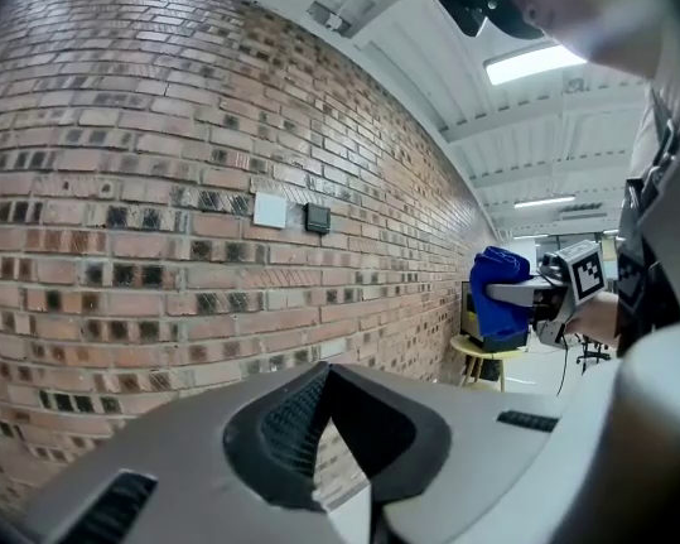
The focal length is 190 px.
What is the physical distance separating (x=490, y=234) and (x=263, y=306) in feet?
15.219

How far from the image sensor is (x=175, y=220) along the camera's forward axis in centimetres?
32.3

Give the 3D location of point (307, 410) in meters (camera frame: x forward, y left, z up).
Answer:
(0.078, 0.014, -0.066)

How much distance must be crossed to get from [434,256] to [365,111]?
0.992 m

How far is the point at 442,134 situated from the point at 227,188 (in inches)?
103.98

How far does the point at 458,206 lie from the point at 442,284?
1.077 m

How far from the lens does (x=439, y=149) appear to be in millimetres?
1599

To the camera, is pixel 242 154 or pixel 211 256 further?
pixel 242 154

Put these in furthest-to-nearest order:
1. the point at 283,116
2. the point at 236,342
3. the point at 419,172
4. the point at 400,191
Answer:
1. the point at 419,172
2. the point at 400,191
3. the point at 283,116
4. the point at 236,342

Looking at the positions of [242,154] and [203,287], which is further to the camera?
[242,154]

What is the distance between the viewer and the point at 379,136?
856 millimetres

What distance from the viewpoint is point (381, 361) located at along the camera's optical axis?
2.716 feet

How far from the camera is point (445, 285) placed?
56.49 inches

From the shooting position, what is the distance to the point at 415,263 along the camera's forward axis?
1052mm

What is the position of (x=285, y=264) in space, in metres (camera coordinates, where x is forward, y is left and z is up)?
(0.512, 0.150, 0.021)

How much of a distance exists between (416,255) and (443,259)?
1.616 ft

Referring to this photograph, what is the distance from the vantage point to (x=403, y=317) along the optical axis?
94.8 cm

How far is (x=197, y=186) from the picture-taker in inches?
13.80

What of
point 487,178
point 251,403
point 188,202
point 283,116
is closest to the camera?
point 251,403

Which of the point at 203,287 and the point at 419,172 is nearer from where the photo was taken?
the point at 203,287

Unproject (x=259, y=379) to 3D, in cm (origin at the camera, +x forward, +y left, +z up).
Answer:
(8.2, 3.9, -5.4)

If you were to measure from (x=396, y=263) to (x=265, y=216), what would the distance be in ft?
2.143

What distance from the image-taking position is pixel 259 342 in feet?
1.490
